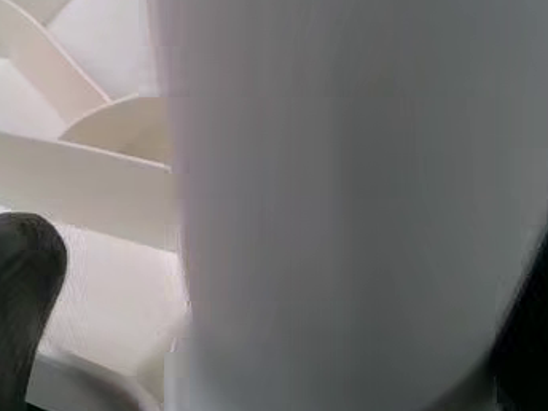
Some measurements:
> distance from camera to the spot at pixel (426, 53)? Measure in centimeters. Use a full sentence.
The distance between the lens and the spot at pixel (426, 53) is 5.2 centimeters.
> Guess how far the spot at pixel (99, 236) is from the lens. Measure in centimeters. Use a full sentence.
From the lens, the spot at pixel (99, 236) is about 13.3 centimeters away.
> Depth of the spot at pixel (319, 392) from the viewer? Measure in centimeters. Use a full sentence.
The spot at pixel (319, 392) lies at roughly 6.9 centimeters from the camera.
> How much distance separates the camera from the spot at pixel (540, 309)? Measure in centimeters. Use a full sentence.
The spot at pixel (540, 309) lies at roughly 7.0 centimeters from the camera.
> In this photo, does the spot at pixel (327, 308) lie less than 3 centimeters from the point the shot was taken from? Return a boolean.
False
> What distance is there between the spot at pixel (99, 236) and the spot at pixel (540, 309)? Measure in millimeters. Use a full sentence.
In the real scene, the spot at pixel (99, 236) and the spot at pixel (540, 309) are separated by 90 millimeters, point to point.
